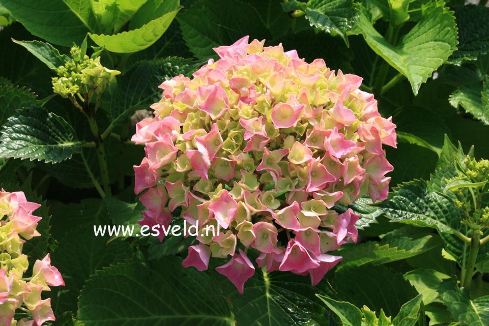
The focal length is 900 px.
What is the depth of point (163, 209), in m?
0.545
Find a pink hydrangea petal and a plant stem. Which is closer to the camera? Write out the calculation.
Pink hydrangea petal: pixel (237, 270), depth ≈ 52.2 cm
Plant stem: pixel (101, 155), depth ≈ 63.6 cm
Depths: 52.2 < 63.6
Closer to the camera: pink hydrangea petal
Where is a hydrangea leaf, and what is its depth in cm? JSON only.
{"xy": [415, 44], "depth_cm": 65.8}
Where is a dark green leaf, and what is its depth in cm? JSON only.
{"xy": [145, 86], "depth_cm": 63.1}
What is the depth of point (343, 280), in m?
0.602
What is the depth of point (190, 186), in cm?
53.9
